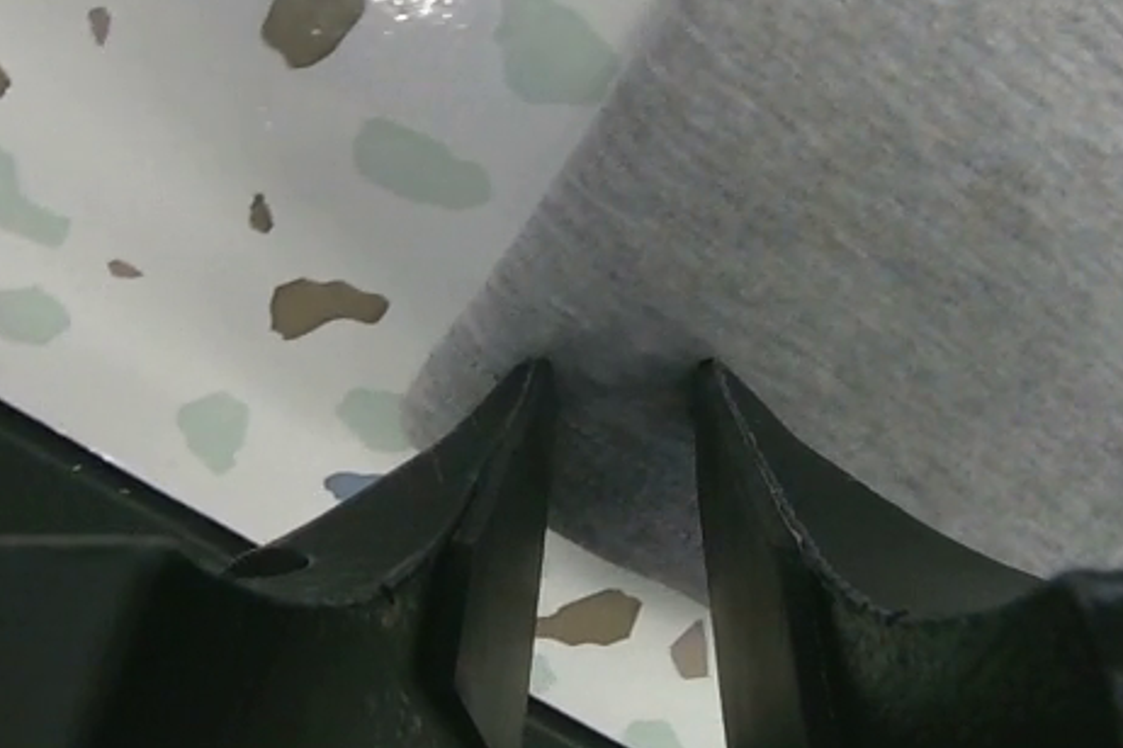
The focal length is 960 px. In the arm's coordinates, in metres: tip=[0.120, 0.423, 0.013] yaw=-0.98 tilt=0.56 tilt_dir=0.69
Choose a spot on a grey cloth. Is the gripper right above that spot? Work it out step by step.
Grey cloth: at (988, 146)
Spot straight below the gripper: (619, 380)
Offset right in the picture ≈ 0.052 m
Offset up in the picture ≈ 0.038 m
Picture right, in the arm's axes = (cos(yaw), sin(yaw)) = (cos(-0.98), sin(-0.98)) = (0.557, -0.830)
Picture up, in the arm's axes = (-sin(yaw), cos(yaw)) = (0.830, 0.557)
Move = offset right * picture right + offset up * picture up = 0.052 * (0.557, -0.830) + 0.038 * (0.830, 0.557) = (0.061, -0.022) m
Target = tip + move = (0.120, 0.423) + (0.061, -0.022) = (0.181, 0.401) m
Length of the move = sqrt(0.061^2 + (-0.022)^2) = 0.065 m
Lined up (within 0.02 m)? 0.065 >= 0.02, so no
